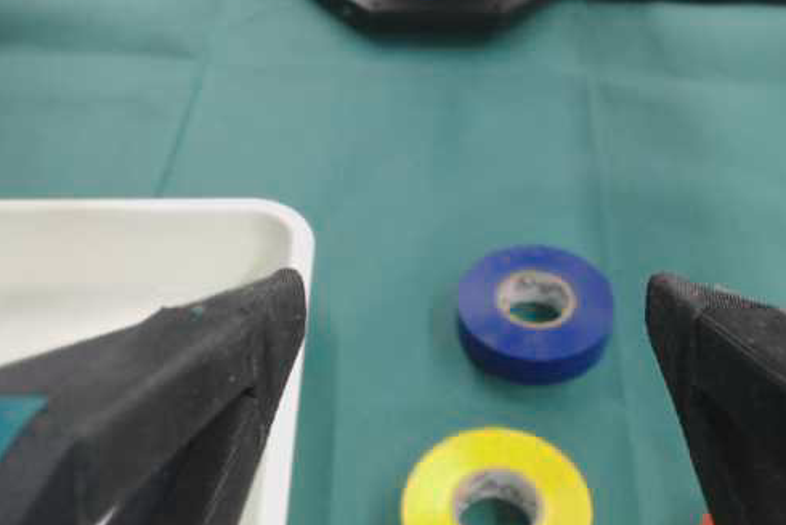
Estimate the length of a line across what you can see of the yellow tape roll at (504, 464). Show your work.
Real size: about 7.4 cm
Opposite edges: (401, 512), (591, 512)
Size in the image = 591 - 401 = 190 px
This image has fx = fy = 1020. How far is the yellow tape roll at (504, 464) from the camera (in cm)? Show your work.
Depth = focal length * real size / size in the image = 1020 * 7.4 / 190 = 39.7 cm
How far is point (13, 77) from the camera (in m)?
0.628
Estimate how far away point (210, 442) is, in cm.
13.7
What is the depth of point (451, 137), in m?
0.602
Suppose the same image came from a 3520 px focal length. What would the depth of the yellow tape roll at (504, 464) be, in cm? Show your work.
Depth = focal length * real size / size in the image = 3520 * 7.4 / 190 = 137.1 cm
